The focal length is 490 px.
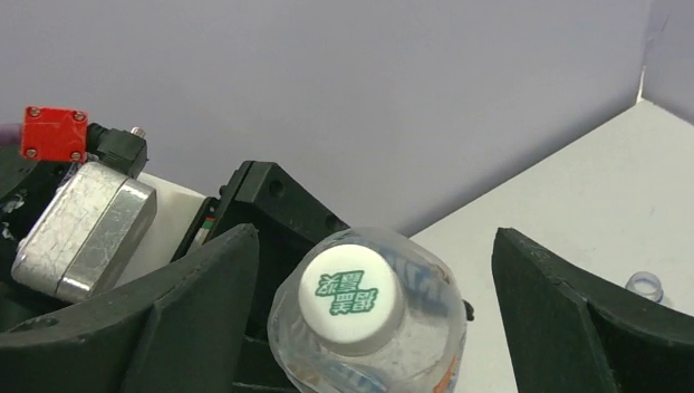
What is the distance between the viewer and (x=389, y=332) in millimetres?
147

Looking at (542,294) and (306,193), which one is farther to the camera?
(306,193)

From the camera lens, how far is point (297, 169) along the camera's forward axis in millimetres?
656

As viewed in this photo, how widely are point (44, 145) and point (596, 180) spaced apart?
2.642ft

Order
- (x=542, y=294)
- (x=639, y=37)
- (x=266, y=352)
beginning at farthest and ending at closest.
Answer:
(x=639, y=37), (x=266, y=352), (x=542, y=294)

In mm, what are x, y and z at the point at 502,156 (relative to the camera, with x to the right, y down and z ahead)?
(267, -68, 811)

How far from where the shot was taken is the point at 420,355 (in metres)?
0.161

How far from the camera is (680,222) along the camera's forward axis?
68.5 cm

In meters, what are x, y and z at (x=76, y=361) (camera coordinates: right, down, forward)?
(-0.034, 0.021, 0.065)

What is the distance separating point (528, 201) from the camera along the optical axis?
2.621 ft

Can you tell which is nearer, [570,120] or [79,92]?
[79,92]

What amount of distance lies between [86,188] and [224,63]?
1.308 ft

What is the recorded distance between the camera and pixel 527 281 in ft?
0.363

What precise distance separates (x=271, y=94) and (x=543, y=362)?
518 mm

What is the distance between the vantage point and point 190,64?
0.520 meters

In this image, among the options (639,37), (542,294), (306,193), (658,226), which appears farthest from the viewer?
(639,37)

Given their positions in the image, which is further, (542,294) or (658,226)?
(658,226)

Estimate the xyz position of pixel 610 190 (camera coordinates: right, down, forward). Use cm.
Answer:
(43.2, -1.0, 75.9)

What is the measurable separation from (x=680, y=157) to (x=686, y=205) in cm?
10.3

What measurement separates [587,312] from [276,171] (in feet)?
0.511

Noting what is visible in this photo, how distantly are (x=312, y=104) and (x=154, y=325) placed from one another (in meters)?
0.538

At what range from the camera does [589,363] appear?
7.8 centimetres

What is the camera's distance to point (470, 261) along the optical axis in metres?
0.759
